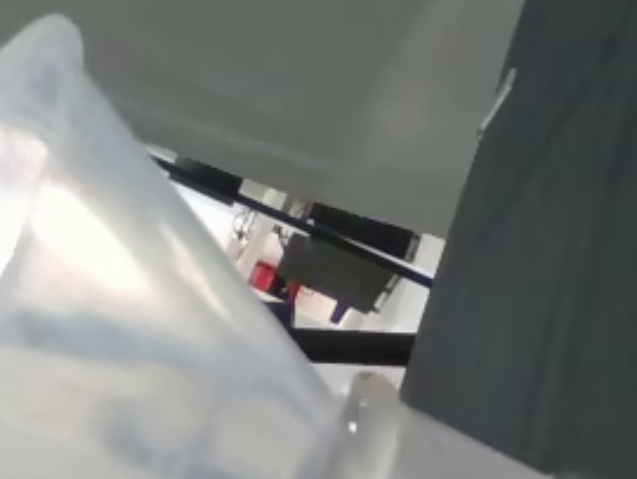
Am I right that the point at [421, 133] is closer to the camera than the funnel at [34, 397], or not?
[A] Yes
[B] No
B
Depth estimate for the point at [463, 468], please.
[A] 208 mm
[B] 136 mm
B
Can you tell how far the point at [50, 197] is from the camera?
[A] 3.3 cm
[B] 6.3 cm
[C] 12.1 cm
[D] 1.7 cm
C
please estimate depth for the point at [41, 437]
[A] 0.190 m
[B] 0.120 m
B
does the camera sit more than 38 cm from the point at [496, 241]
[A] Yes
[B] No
A
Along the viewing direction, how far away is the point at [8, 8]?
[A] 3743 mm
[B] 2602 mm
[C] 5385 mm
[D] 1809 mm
D
